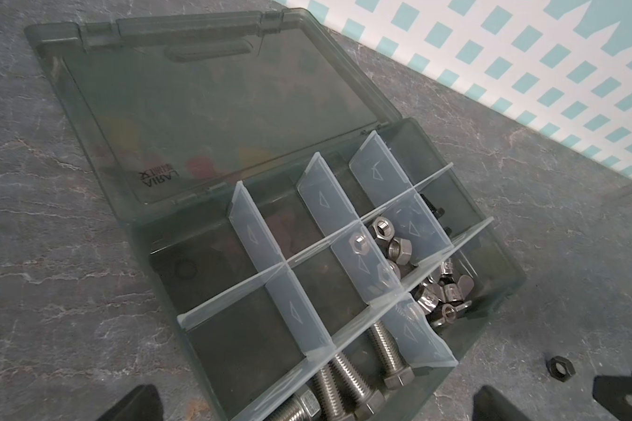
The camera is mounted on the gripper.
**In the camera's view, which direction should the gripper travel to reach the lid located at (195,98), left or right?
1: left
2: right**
1

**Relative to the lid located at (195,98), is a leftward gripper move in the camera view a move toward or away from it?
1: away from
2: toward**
2

